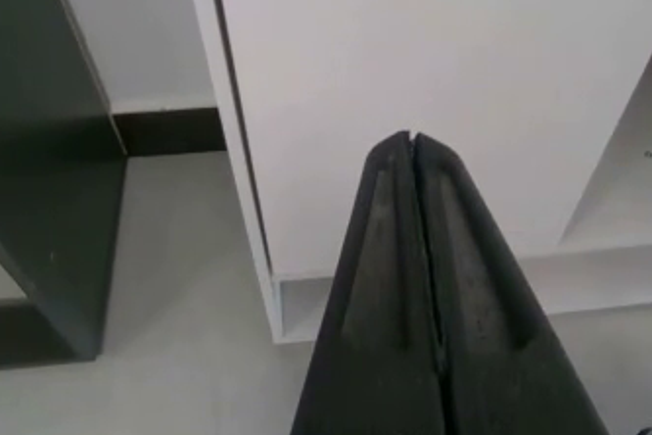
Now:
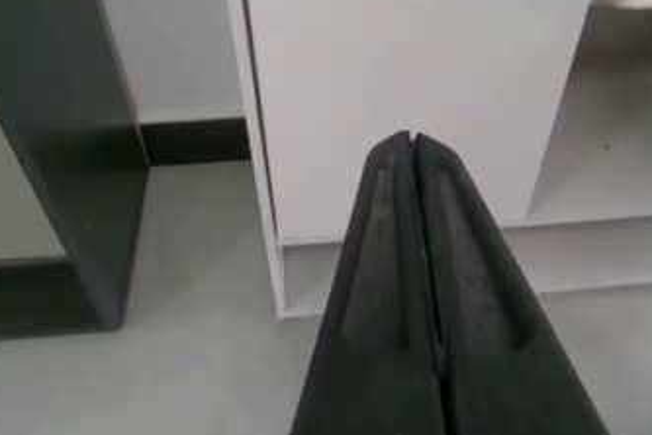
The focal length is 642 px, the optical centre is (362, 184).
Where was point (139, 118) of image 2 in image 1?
[113, 108]
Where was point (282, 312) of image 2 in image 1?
[279, 338]
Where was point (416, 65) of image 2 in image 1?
[442, 99]
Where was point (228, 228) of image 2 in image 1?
[217, 234]
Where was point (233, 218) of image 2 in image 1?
[223, 222]
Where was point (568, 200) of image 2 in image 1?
[606, 224]
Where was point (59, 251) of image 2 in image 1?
[14, 292]
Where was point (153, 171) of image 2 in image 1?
[133, 163]
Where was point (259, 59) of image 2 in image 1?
[245, 97]
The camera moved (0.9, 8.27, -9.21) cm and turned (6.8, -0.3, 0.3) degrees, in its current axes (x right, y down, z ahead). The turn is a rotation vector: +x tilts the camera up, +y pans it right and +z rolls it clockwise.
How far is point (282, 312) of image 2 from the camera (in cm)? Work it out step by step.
Match in image 1: (279, 338)
Lens distortion: small
Without the rotation = (279, 338) rotated by (-6.8, 0.3, -0.3) degrees = (280, 422)
Shift in y = 422 - 312 = 110 px
Pixels from centre = 422 - 184 = 238 px
Depth = (focal length * move down - pixels from centre * move ahead) / shift = (642 * 8.27 - 238 * (-9.21)) / 110 = (5309.34 - (-2191.98)) / 110 = 7501.32 / 110 = 68.2 cm
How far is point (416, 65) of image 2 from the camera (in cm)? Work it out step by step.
Match in image 1: (442, 99)
Lens distortion: small
Without the rotation = (442, 99) rotated by (-6.8, 0.3, -0.3) degrees = (444, 175)
Shift in y = 175 - 65 = 110 px
Pixels from centre = 175 - 184 = -9 px
Depth = (focal length * move down - pixels from centre * move ahead) / shift = (642 * 8.27 - (-9) * (-9.21)) / 110 = (5309.34 - 82.89) / 110 = 5226.45 / 110 = 47.5 cm
